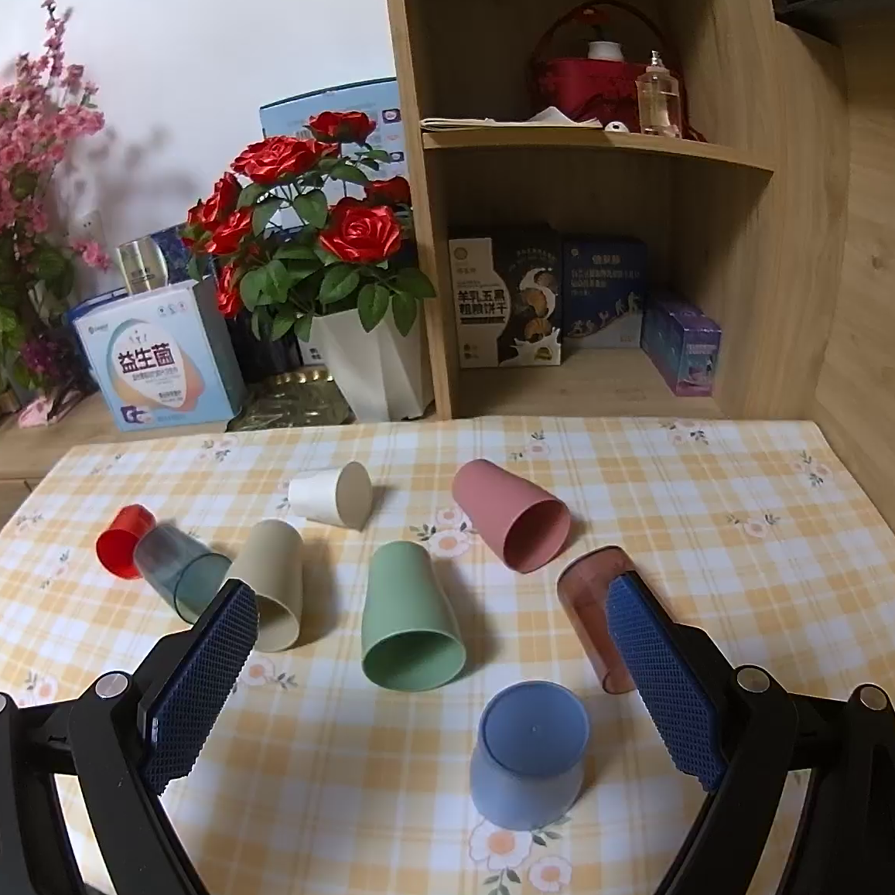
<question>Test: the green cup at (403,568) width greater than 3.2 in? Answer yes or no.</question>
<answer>no</answer>
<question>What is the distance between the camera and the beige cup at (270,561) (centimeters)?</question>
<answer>36.5 cm</answer>
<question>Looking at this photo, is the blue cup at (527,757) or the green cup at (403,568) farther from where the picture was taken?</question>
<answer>the green cup</answer>
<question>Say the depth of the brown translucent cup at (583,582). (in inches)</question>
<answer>12.7 in</answer>
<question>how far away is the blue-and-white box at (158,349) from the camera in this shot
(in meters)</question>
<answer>0.677 m</answer>
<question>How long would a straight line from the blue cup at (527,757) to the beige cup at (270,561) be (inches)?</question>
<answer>10.0 in</answer>
